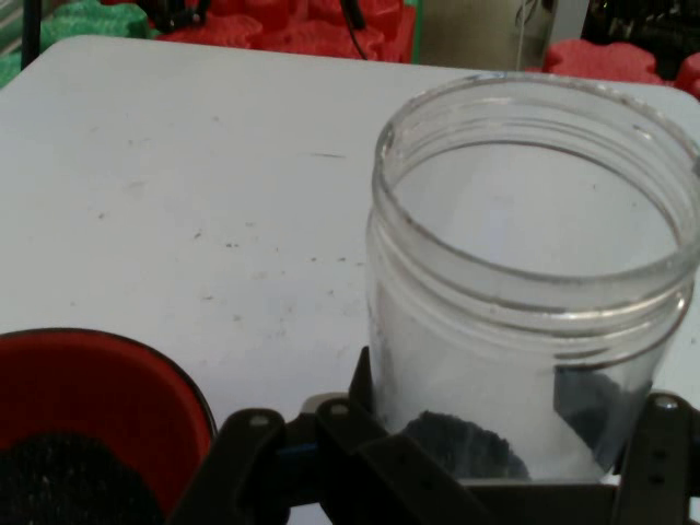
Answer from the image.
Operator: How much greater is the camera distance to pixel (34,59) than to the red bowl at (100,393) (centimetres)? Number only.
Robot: 34.9
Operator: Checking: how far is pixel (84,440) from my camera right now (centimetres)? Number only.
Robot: 30.0
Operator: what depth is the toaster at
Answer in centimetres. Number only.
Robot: not visible
